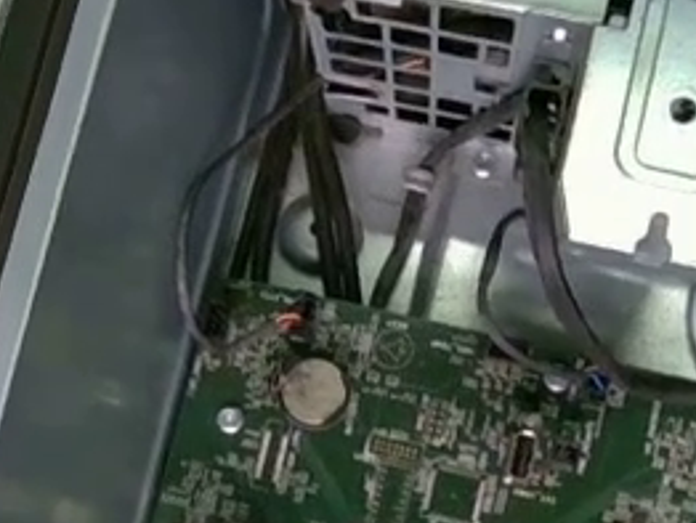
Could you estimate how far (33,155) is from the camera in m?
0.19

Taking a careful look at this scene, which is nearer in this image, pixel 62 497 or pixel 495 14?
pixel 62 497

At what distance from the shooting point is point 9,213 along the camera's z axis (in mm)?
184

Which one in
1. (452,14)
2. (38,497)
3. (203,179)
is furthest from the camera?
(203,179)

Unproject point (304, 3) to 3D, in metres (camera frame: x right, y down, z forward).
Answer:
(-0.012, -0.066, 0.286)

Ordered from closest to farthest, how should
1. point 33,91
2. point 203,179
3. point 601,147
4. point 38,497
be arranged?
point 33,91, point 38,497, point 601,147, point 203,179

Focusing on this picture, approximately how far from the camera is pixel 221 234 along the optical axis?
0.34 metres

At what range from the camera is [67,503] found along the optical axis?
24.5 centimetres

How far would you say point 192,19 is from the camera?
10.71 inches

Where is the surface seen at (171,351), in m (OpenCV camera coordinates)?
(-0.052, 0.027, 0.310)

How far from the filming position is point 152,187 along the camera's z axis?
266mm

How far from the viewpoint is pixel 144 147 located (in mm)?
252

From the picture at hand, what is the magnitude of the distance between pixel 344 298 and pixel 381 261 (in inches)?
0.74

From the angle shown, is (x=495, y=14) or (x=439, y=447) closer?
(x=495, y=14)

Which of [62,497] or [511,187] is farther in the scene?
[511,187]

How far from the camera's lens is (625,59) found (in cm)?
25.5

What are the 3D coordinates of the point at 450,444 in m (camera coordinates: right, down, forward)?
(0.031, 0.056, 0.316)

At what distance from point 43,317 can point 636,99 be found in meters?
0.14

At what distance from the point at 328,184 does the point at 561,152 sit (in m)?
0.10

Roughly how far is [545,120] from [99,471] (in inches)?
5.67

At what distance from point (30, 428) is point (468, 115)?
174 mm

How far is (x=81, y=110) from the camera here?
189 mm

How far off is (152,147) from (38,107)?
71 millimetres
